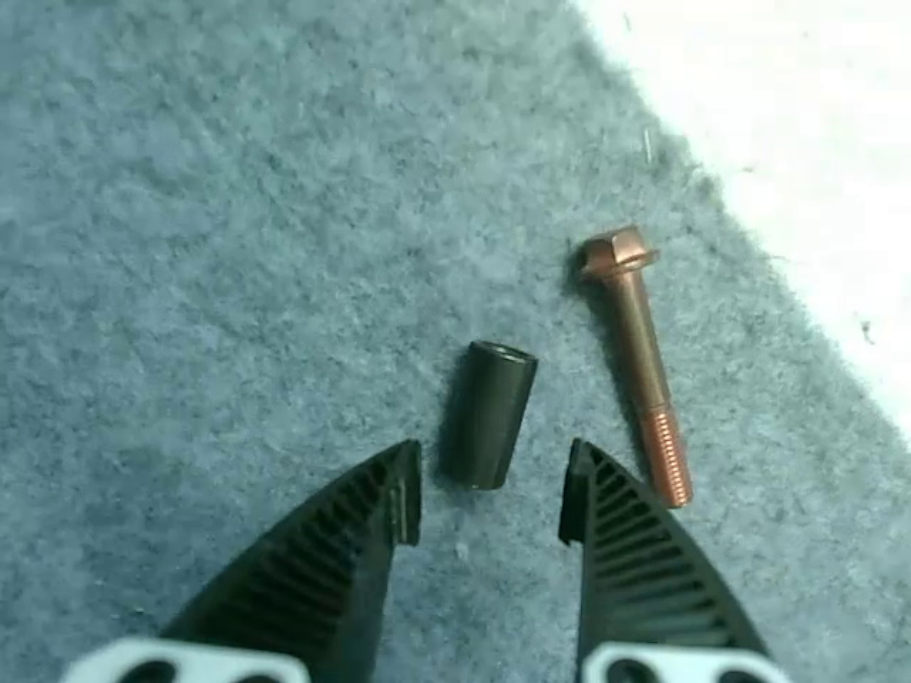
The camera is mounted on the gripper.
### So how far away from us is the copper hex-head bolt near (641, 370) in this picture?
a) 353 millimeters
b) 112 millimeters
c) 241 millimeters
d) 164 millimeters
d

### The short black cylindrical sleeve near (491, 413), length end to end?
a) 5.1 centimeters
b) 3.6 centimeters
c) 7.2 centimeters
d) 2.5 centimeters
b

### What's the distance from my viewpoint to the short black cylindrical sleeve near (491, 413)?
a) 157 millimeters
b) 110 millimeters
a

